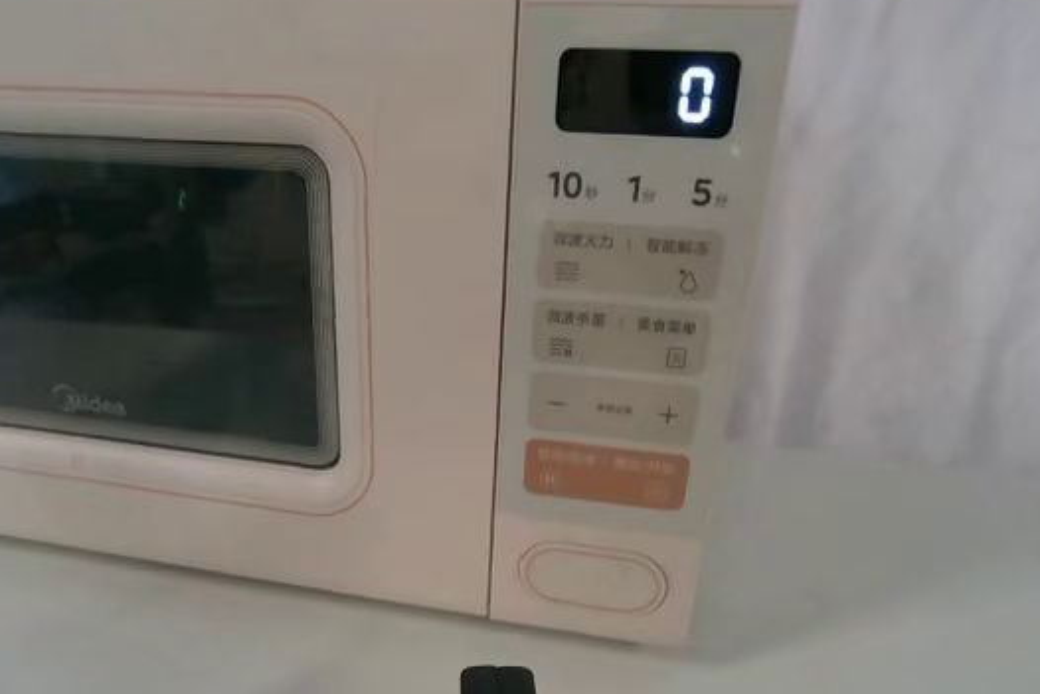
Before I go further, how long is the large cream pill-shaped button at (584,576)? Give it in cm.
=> 5.8 centimeters
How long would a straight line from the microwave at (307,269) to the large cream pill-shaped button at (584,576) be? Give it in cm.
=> 15.9 centimeters
